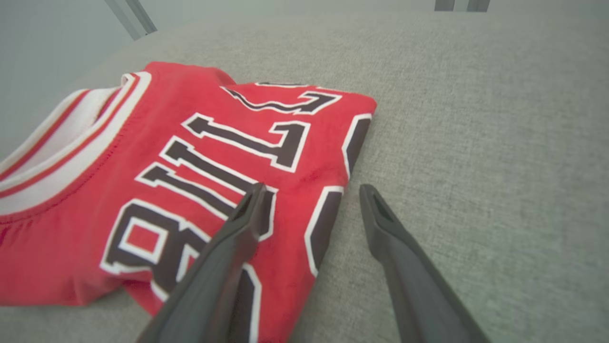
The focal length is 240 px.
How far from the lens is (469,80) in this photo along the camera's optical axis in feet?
0.566

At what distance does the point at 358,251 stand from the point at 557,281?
8.0cm

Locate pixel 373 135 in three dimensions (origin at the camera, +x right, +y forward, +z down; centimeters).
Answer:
(4.7, 15.8, -2.3)

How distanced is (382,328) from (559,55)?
0.758ft

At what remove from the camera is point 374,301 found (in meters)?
0.101

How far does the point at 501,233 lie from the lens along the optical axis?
0.340 feet

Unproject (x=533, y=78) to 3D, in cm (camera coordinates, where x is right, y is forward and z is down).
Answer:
(16.3, 15.8, -6.5)

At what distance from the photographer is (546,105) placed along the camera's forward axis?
0.461 ft

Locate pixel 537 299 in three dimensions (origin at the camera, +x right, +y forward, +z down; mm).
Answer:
(92, 87, 51)

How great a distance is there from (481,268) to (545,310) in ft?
0.082

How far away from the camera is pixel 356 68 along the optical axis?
8.30 inches

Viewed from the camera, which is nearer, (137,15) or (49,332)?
(49,332)

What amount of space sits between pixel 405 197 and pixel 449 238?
0.028m

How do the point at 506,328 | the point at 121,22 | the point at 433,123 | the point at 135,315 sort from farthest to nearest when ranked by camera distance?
the point at 121,22, the point at 433,123, the point at 135,315, the point at 506,328

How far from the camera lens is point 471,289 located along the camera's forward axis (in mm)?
95

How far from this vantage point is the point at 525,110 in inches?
5.59

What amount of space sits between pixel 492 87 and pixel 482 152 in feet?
0.220

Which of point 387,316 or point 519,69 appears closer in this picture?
point 387,316

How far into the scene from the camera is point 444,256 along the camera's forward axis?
0.342 feet

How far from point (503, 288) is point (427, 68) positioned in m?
0.167

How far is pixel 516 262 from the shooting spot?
0.096m

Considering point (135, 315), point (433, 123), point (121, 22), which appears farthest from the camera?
point (121, 22)

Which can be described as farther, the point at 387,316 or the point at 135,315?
the point at 135,315
